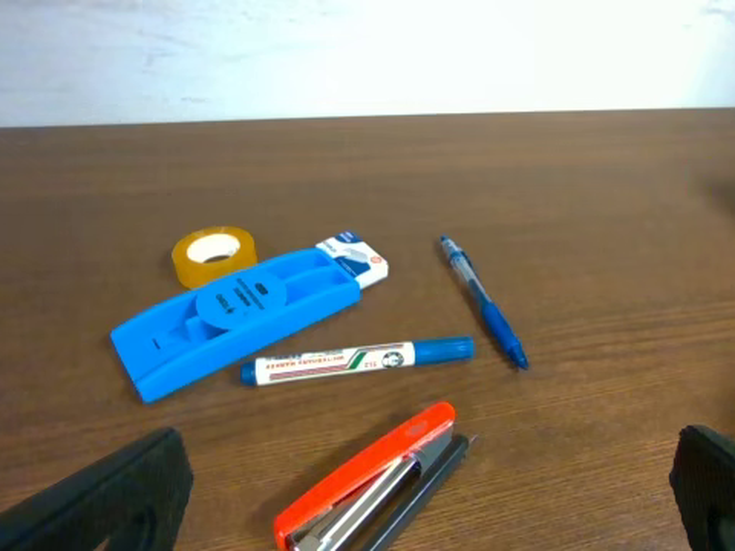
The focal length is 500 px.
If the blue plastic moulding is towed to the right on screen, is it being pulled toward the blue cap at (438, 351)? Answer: yes
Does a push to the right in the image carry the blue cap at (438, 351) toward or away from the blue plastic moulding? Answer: away from
